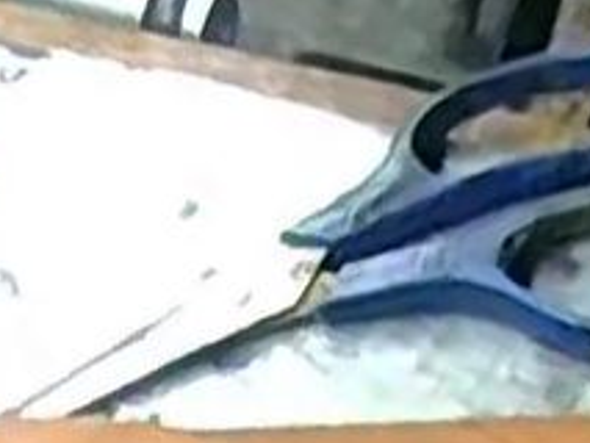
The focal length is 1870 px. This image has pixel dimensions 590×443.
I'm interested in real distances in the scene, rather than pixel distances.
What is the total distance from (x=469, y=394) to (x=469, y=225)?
0.125 feet

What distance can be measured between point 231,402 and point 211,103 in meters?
0.089

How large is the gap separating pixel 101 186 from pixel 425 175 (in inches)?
3.10

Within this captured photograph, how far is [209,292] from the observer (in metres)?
0.414

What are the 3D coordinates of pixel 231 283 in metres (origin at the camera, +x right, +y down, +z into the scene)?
(-0.014, 0.014, 0.414)

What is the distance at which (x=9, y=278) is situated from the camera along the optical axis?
0.426 meters

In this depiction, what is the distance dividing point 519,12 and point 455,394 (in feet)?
0.484

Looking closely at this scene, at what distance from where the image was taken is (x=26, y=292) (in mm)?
423

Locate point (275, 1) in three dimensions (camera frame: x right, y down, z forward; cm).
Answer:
(-0.5, -6.0, 51.3)

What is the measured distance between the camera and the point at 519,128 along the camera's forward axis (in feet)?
1.472

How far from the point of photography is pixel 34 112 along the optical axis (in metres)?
0.460

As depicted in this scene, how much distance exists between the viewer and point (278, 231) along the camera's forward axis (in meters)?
0.421

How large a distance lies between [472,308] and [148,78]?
11.2 centimetres

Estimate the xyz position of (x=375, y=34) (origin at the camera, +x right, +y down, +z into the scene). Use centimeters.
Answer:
(2.1, -4.9, 49.4)

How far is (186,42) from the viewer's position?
1.567 feet

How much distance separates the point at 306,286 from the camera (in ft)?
1.342

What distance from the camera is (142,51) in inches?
18.64

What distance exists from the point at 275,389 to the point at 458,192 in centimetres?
5.9
